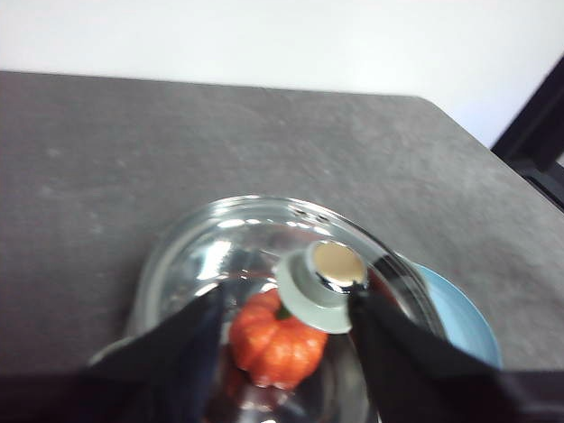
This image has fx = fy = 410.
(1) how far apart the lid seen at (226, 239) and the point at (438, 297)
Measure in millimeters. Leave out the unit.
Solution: 341
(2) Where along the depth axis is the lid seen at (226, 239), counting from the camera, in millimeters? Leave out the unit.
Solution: 355
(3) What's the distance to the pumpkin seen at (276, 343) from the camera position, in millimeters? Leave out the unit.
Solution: 302
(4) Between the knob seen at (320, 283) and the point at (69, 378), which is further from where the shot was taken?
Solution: knob seen at (320, 283)
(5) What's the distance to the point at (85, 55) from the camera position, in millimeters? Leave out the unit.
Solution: 670
